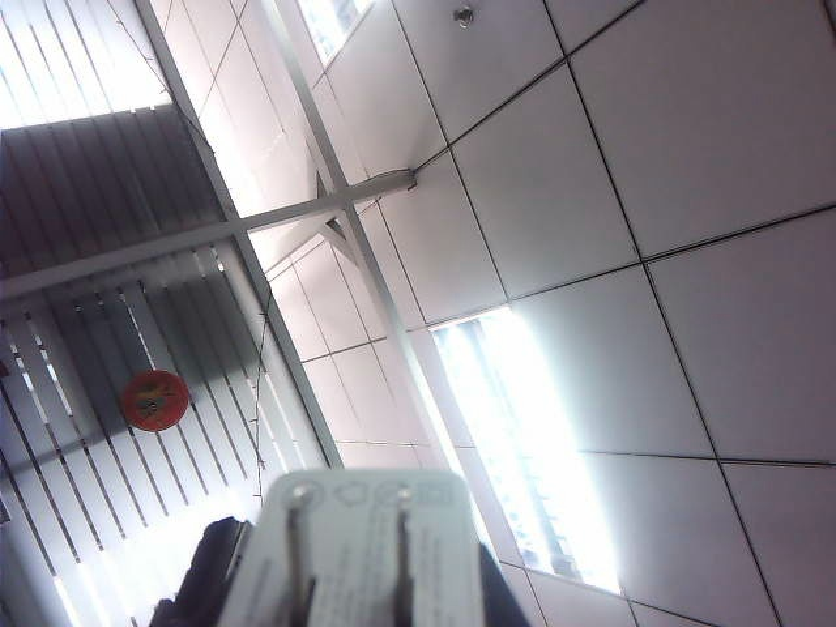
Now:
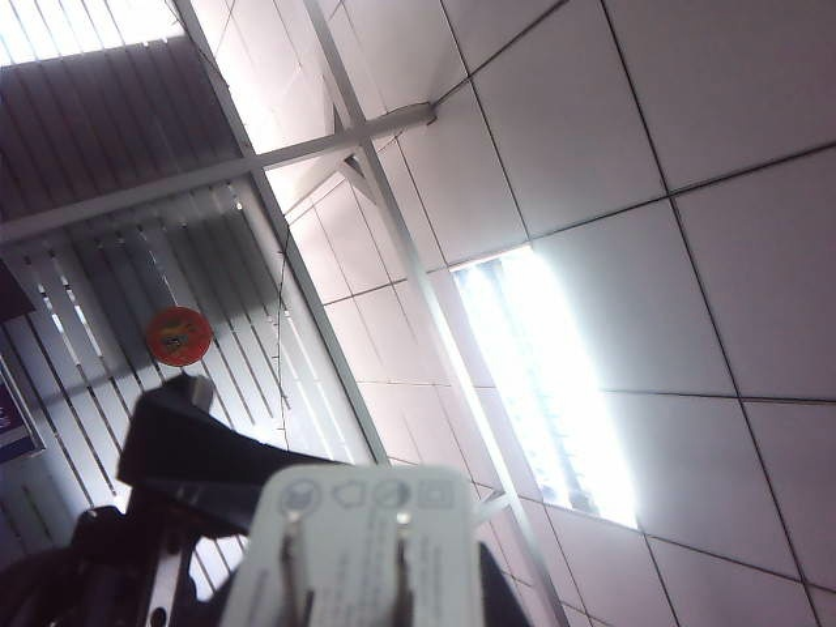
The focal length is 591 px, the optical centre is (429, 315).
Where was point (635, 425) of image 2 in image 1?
[616, 486]
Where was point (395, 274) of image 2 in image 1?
[374, 333]
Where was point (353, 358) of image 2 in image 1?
[330, 417]
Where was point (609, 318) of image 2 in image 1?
[587, 379]
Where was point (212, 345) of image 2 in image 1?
[189, 408]
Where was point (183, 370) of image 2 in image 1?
[158, 435]
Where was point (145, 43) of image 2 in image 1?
[133, 111]
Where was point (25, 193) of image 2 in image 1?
[4, 256]
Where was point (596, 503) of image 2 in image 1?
[578, 568]
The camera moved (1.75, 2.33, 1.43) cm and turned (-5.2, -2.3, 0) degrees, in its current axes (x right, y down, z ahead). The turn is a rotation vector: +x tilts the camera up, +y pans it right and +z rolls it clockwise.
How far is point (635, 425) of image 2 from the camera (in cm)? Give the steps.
Same point in image 1: (616, 486)
Lens distortion: small
Corrected for the turn = (616, 486) rotated by (5.2, 2.3, 0) degrees = (638, 431)
Parallax in y = 431 − 425 = 6 px, too small to triangulate
Depth by eye ≈ 204.7 cm
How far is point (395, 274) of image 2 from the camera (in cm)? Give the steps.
Same point in image 1: (374, 333)
Lens distortion: small
Corrected for the turn = (374, 333) rotated by (5.2, 2.3, 0) degrees = (398, 279)
Parallax in y = 279 − 274 = 5 px, too small to triangulate
Depth by eye ≈ 294.4 cm
